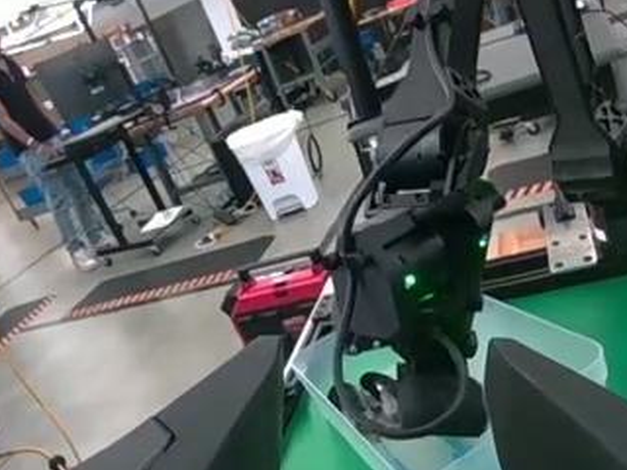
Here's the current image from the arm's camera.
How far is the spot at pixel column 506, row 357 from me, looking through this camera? about 3.8 in
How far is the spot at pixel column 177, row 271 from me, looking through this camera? about 160.0 in
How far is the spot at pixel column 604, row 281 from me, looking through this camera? about 25.9 in
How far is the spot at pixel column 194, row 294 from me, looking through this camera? about 141.8 in
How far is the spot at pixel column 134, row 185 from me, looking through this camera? about 208.2 in
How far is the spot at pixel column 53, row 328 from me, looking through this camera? about 158.3 in
